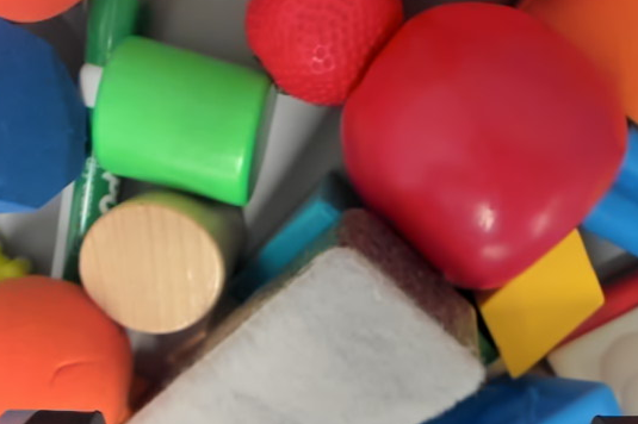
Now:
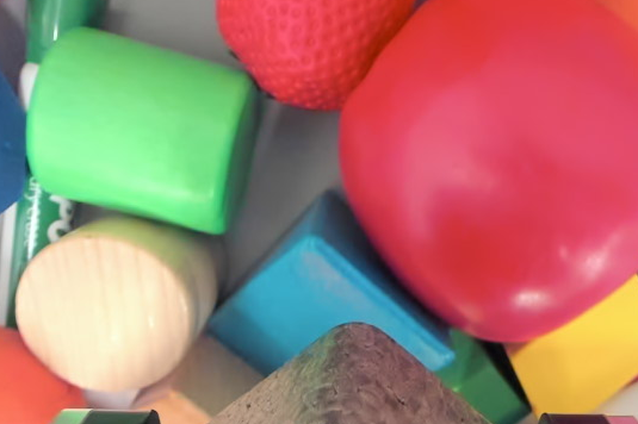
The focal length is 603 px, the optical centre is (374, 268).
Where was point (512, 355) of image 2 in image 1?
[481, 305]
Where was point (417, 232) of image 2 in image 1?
[404, 198]
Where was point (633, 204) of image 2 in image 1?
[567, 175]
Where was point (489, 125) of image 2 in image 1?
[458, 115]
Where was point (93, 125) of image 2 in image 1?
[146, 115]
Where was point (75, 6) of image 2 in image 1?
[126, 19]
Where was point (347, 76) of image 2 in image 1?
[349, 77]
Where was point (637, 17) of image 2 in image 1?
[579, 32]
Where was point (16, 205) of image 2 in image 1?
[74, 182]
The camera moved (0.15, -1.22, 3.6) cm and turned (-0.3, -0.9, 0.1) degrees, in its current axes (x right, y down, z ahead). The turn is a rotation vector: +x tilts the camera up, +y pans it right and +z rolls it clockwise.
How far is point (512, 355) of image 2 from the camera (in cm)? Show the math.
In image 1: (481, 305)
Lens distortion: small
Corrected for the turn = (481, 305) rotated by (0.3, 0.9, -0.1) degrees = (491, 302)
Shift in y = 302 - 355 = -53 px
Pixels from centre = 302 - 268 = 34 px
Depth = (focal length * move down - pixels from centre * move ahead) / shift = (603 * (-1.22) - 34 * 3.6) / (-53) = (-735.66 - 122.4) / (-53) = -858.06 / (-53) = 16.2 cm
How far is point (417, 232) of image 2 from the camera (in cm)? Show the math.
In image 1: (404, 198)
Lens distortion: small
Corrected for the turn = (404, 198) rotated by (0.3, 0.9, -0.1) degrees = (413, 195)
Shift in y = 195 - 232 = -37 px
Pixels from centre = 195 - 268 = -73 px
Depth = (focal length * move down - pixels from centre * move ahead) / shift = (603 * (-1.22) - (-73) * 3.6) / (-37) = (-735.66 - (-262.8)) / (-37) = -472.86 / (-37) = 12.8 cm
